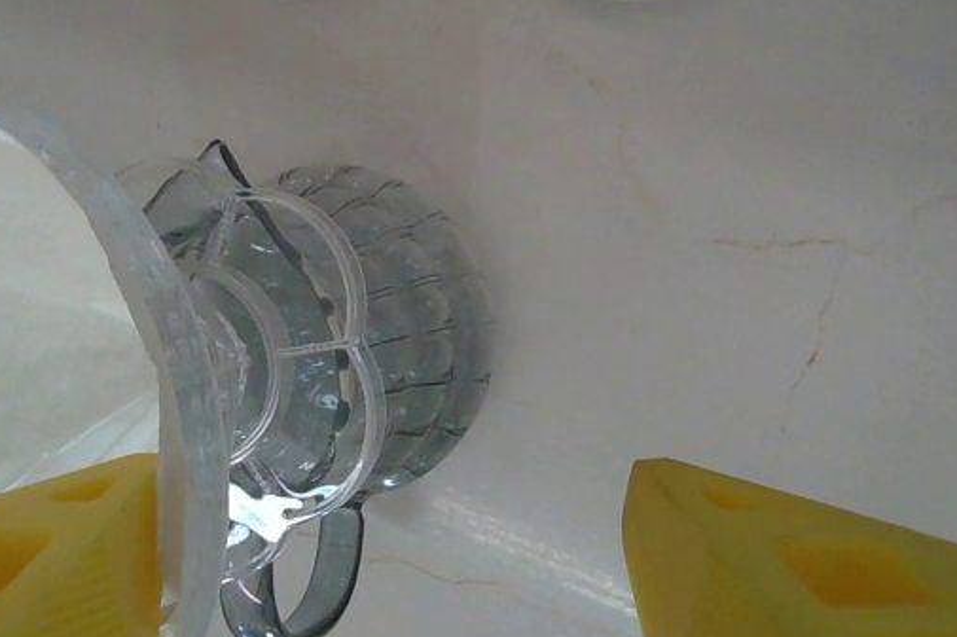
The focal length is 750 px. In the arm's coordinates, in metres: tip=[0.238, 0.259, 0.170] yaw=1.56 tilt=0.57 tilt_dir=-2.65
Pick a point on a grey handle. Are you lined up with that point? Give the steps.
Grey handle: pixel (321, 617)
Spot straight below the gripper: (545, 344)
Error right in the picture ≈ -0.060 m
Error up in the picture ≈ -0.078 m
Picture right, in the arm's axes = (cos(yaw), sin(yaw)) = (cos(1.56), sin(1.56)) = (0.011, 1.000)
Picture up, in the arm's axes = (-sin(yaw), cos(yaw)) = (-1.000, 0.011)
Move = error right · picture right + error up · picture up = -0.060 · (0.011, 1.000) + (-0.078) · (-1.000, 0.011) = (0.077, -0.061) m
Target = tip + move = (0.238, 0.259) + (0.077, -0.061) = (0.315, 0.198) m
Length of the move = √(0.077² + (-0.061)²) = 0.098 m
Lined up (within 0.02 m)? 0.098 ≥ 0.02, so no
